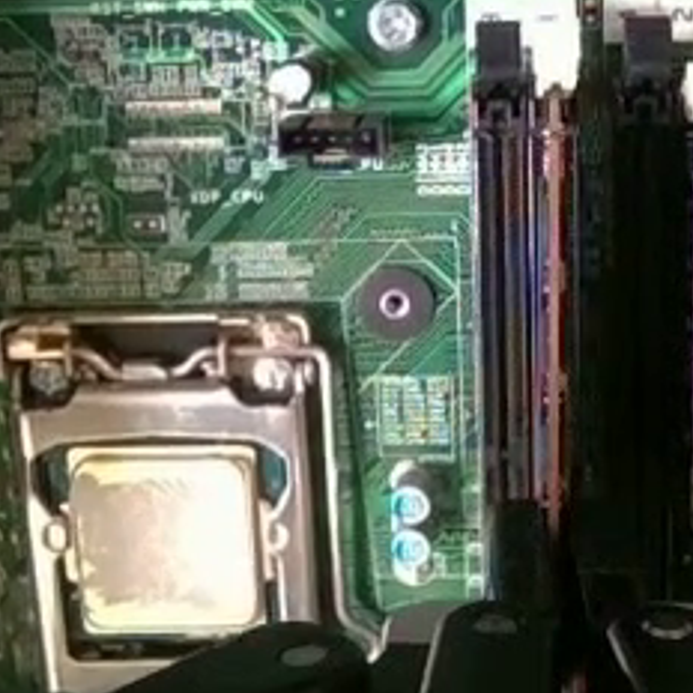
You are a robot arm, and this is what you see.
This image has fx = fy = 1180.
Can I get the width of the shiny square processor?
3.1 centimeters.
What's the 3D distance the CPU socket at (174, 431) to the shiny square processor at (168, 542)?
1.9 centimeters.
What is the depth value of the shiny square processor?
18.9 centimeters.
